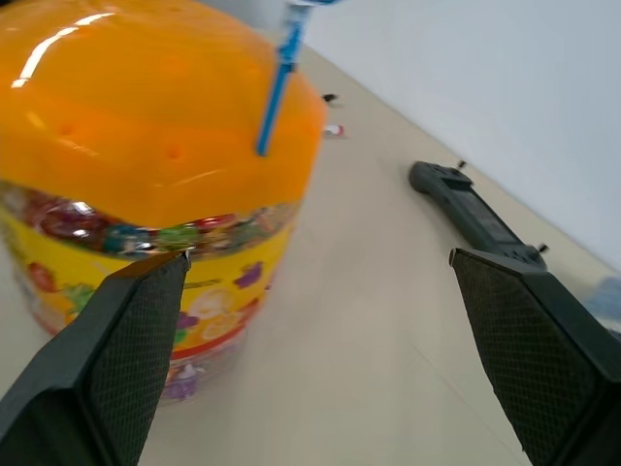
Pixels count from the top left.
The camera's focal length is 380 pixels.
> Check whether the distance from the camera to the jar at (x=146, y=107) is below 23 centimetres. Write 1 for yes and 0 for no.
1
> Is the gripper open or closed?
The gripper is open, with a wide gap between its fingers.
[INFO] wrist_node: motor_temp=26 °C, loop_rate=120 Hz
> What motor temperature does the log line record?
26 °C
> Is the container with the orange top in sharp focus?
No, it looks somewhat blurry.
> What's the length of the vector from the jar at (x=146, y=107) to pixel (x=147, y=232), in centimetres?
Straight-line distance, the jar at (x=146, y=107) to pixel (x=147, y=232): 4.0 centimetres.
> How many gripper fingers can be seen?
Two gripper fingers can be seen.
